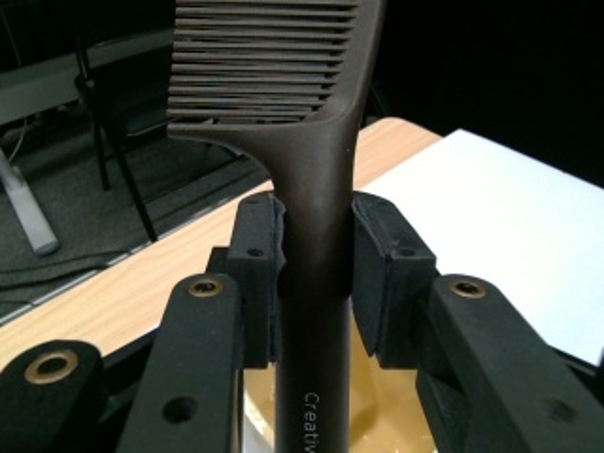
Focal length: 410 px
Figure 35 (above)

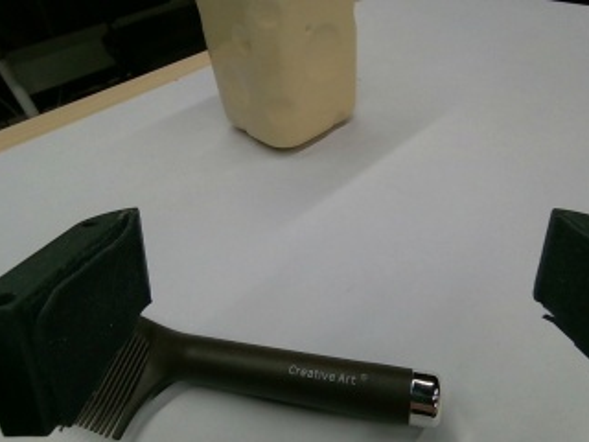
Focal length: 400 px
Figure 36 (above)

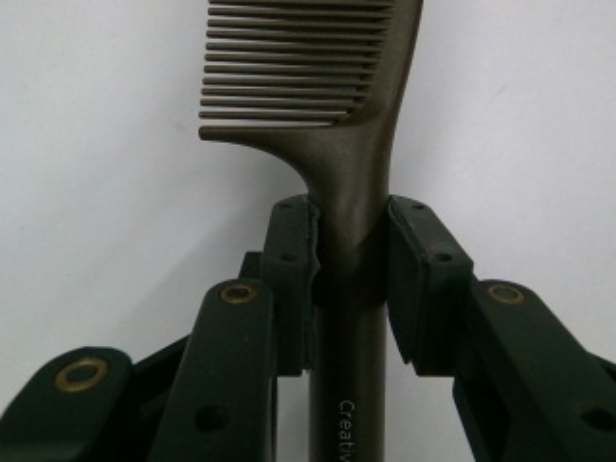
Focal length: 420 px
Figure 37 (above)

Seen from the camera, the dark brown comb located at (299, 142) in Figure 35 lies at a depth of ten centimetres.
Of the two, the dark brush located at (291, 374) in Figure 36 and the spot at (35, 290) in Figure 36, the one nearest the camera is the spot at (35, 290) in Figure 36.
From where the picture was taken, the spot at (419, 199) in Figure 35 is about forty-one centimetres away.
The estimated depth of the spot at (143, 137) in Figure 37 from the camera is fourteen centimetres.
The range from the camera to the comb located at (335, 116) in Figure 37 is nine centimetres.
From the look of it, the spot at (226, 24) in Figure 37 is eight centimetres from the camera.
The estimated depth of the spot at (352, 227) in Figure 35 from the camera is ten centimetres.
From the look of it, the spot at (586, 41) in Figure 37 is fifteen centimetres from the camera.
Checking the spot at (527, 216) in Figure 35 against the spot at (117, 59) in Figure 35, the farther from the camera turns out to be the spot at (117, 59) in Figure 35.
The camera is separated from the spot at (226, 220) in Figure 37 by thirteen centimetres.
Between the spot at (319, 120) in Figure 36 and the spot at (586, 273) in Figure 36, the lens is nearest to the spot at (586, 273) in Figure 36.
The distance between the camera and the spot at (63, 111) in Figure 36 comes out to forty-three centimetres.
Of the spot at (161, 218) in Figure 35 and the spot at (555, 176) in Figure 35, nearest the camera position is the spot at (555, 176) in Figure 35.
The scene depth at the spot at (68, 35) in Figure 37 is fourteen centimetres.
